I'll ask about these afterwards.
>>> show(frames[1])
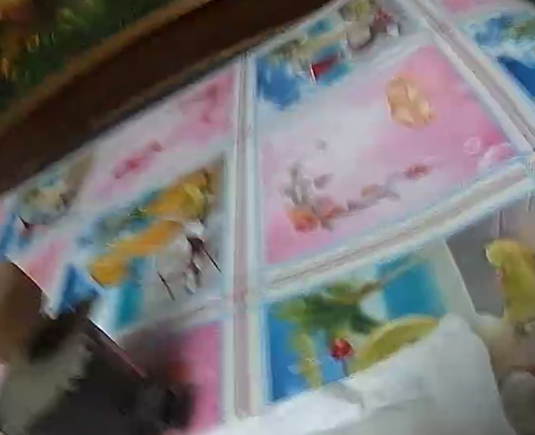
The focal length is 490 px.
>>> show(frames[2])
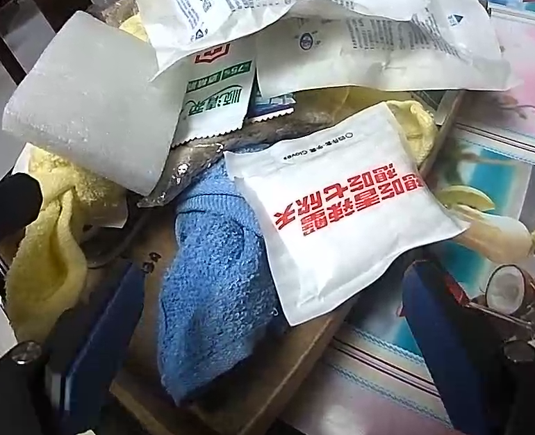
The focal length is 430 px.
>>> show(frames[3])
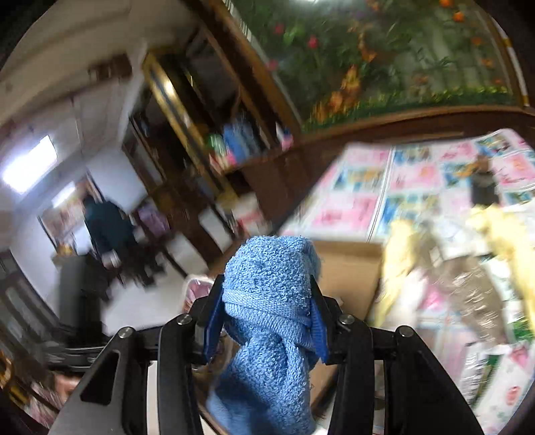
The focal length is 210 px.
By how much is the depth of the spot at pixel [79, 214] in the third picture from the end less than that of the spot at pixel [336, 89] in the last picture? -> 27.6in
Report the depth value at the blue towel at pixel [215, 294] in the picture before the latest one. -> 5.7in
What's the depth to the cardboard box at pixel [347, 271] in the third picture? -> 11.6in
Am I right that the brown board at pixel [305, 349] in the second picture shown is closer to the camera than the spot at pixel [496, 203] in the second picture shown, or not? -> yes
